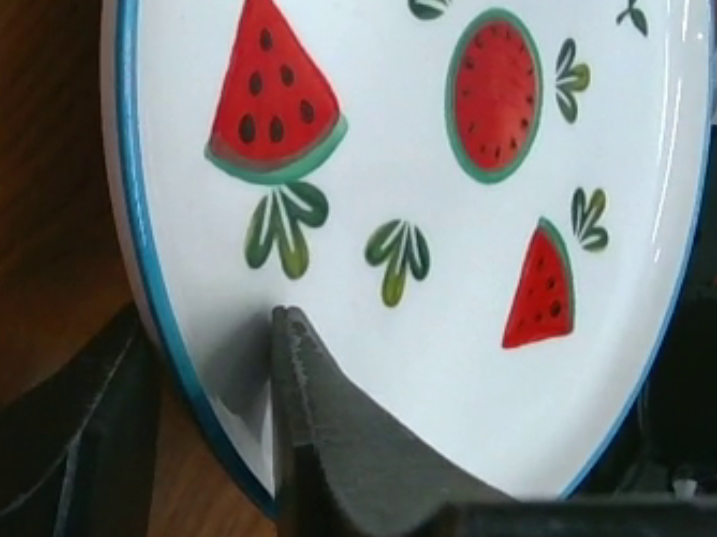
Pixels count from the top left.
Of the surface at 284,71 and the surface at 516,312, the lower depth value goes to the surface at 284,71.
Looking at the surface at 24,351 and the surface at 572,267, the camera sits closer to the surface at 24,351.
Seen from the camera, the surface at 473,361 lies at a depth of 20.2 centimetres.
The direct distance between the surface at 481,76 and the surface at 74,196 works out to 9.5 centimetres.
